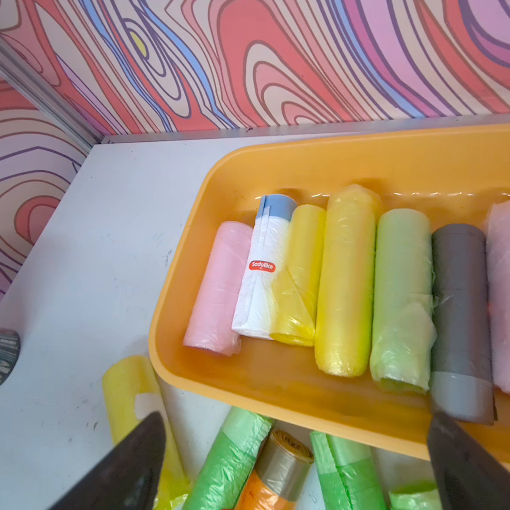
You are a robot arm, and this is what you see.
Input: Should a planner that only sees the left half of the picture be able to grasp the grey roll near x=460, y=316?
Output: no
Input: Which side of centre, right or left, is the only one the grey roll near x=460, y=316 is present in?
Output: right
